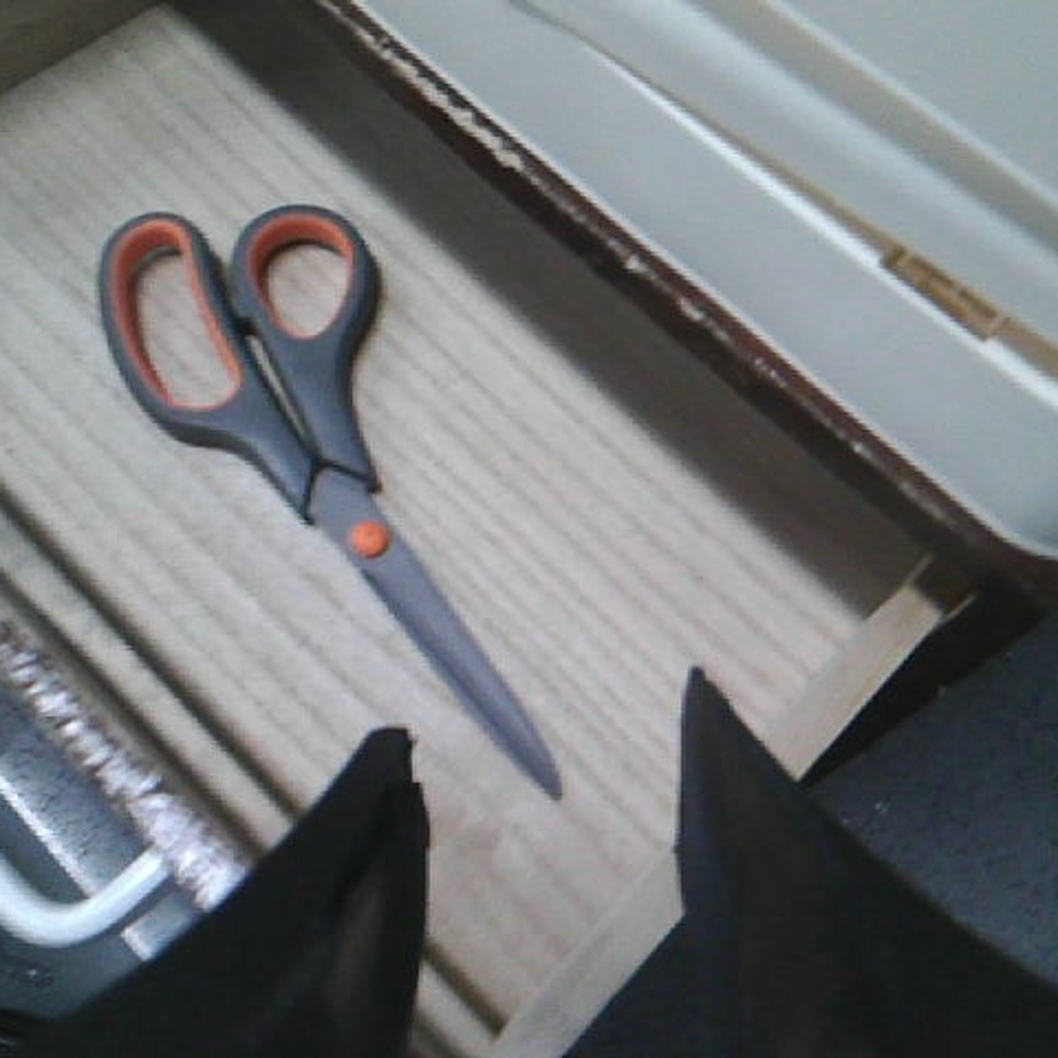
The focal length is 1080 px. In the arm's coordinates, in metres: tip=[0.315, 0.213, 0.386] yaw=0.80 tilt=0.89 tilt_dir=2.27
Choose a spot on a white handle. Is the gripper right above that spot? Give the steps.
White handle: at (47, 924)
Where the gripper would land: (486, 981)
Offset right in the picture ~ -0.087 m
Offset up in the picture ~ 0.006 m
Picture right, in the arm's axes = (cos(yaw), sin(yaw)) = (cos(0.80), sin(0.80)) = (0.697, 0.717)
Picture up, in the arm's axes = (-sin(yaw), cos(yaw)) = (-0.717, 0.697)
Move = offset right * picture right + offset up * picture up = -0.087 * (0.697, 0.717) + 0.006 * (-0.717, 0.697) = (-0.065, -0.058) m
Target = tip + move = (0.315, 0.213) + (-0.065, -0.058) = (0.250, 0.155) m
Distance to move = sqrt((-0.065)**2 + (-0.058)**2) = 0.087 m
Lined up (within 0.02 m)? 0.087 >= 0.02, so no
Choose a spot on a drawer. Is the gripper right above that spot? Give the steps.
Drawer: at (624, 527)
Where the gripper would land: (486, 981)
Offset right in the picture ~ 0.036 m
Offset up in the picture ~ 0.113 m
Picture right, in the arm's axes = (cos(yaw), sin(yaw)) = (cos(0.80), sin(0.80)) = (0.697, 0.717)
Picture up, in the arm's axes = (-sin(yaw), cos(yaw)) = (-0.717, 0.697)
Move = offset right * picture right + offset up * picture up = 0.036 * (0.697, 0.717) + 0.113 * (-0.717, 0.697) = (-0.056, 0.105) m
Target = tip + move = (0.315, 0.213) + (-0.056, 0.105) = (0.259, 0.318) m
Distance to move = sqrt((-0.056)**2 + 0.105**2) = 0.119 m
Lined up (within 0.02 m)? 0.119 >= 0.02, so no
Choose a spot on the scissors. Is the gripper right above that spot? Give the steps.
Scissors: at (303, 441)
Where the gripper would land: (486, 981)
Offset right in the picture ~ -0.053 m
Offset up in the picture ~ 0.133 m
Picture right, in the arm's axes = (cos(yaw), sin(yaw)) = (cos(0.80), sin(0.80)) = (0.697, 0.717)
Picture up, in the arm's axes = (-sin(yaw), cos(yaw)) = (-0.717, 0.697)
Move = offset right * picture right + offset up * picture up = -0.053 * (0.697, 0.717) + 0.133 * (-0.717, 0.697) = (-0.132, 0.055) m
Target = tip + move = (0.315, 0.213) + (-0.132, 0.055) = (0.183, 0.268) m
Distance to move = sqrt((-0.132)**2 + 0.055**2) = 0.143 m
Lined up (within 0.02 m)? 0.143 >= 0.02, so no
